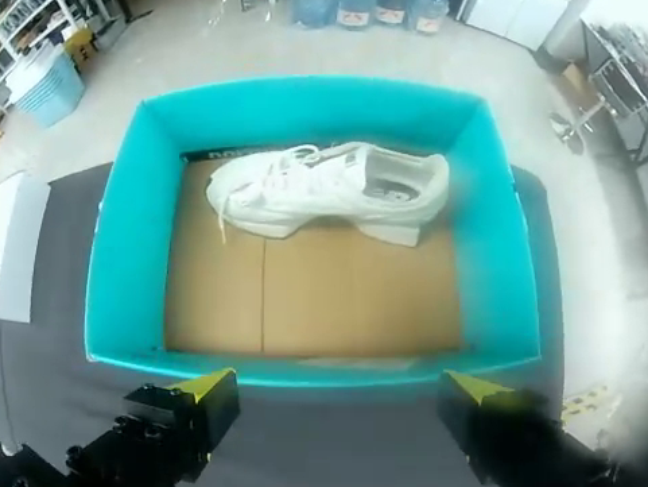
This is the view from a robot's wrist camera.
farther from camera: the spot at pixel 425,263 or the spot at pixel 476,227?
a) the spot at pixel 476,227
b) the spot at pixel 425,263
b)
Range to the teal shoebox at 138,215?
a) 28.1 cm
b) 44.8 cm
a)
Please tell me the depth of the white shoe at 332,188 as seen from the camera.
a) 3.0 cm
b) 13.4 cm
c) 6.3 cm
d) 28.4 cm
d)
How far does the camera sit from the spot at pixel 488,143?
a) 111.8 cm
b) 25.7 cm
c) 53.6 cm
b)
